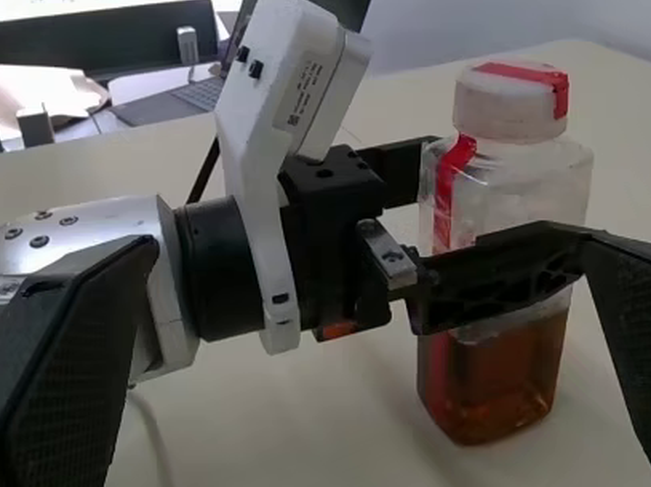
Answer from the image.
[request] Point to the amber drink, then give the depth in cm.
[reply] (487, 387), 26.9 cm
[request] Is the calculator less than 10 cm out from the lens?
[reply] no calculator visible
